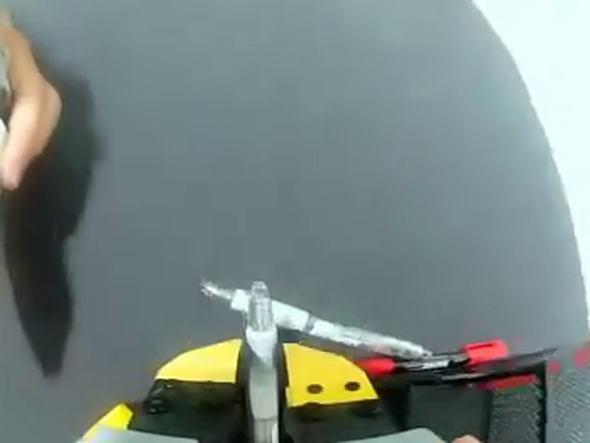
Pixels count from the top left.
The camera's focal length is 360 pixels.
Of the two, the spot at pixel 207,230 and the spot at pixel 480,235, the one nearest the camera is the spot at pixel 207,230.
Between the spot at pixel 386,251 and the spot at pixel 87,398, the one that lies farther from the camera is the spot at pixel 386,251.
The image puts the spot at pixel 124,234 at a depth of 171 millimetres.
